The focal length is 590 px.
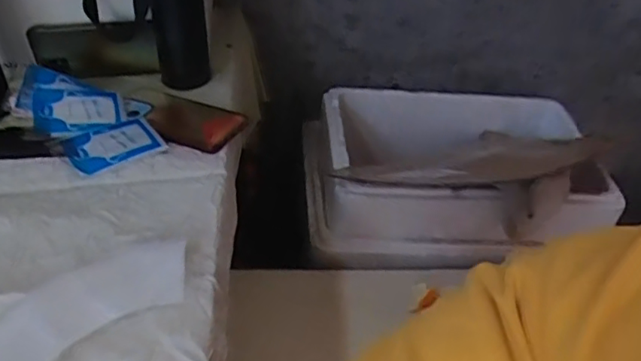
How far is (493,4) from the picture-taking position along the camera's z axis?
3.174 feet

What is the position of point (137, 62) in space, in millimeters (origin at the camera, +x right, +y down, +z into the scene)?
(-226, -145, 731)

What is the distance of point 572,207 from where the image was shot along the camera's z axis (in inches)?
32.53

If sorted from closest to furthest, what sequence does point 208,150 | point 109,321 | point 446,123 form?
1. point 109,321
2. point 208,150
3. point 446,123

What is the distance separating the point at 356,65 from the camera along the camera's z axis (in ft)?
3.34

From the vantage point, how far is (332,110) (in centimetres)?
95.5

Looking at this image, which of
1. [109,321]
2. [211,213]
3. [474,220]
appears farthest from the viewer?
[474,220]

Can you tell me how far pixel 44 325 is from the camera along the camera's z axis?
443mm

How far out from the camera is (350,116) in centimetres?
101.1

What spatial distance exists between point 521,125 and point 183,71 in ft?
1.94

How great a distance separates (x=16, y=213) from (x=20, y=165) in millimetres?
69

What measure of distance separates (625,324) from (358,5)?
0.78 metres

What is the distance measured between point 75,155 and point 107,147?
32 mm

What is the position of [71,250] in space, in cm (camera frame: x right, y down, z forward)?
(-21.7, 6.1, 51.4)

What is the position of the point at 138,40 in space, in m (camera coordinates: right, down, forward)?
(-0.223, -0.171, 0.725)

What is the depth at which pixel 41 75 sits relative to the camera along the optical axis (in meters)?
0.65

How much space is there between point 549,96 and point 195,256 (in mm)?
755

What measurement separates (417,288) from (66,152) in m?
0.46

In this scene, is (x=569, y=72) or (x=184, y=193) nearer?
(x=184, y=193)

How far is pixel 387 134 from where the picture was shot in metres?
1.05

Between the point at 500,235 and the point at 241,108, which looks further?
the point at 241,108

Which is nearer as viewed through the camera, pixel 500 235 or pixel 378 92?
pixel 500 235

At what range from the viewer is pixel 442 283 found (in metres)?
0.80
